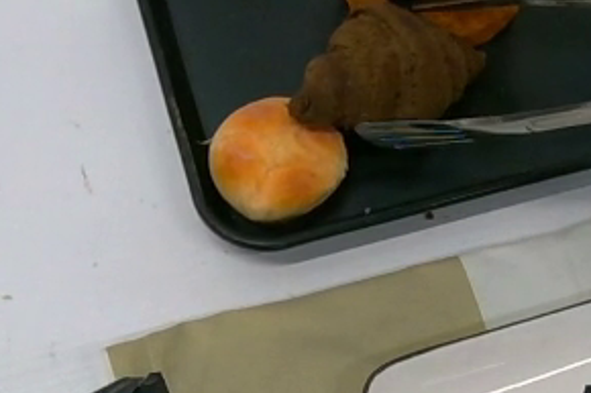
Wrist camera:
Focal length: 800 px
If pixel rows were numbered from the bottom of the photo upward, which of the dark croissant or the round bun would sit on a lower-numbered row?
The round bun.

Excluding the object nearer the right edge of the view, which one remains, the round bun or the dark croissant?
The round bun.

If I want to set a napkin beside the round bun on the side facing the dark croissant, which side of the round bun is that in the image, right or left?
Right.

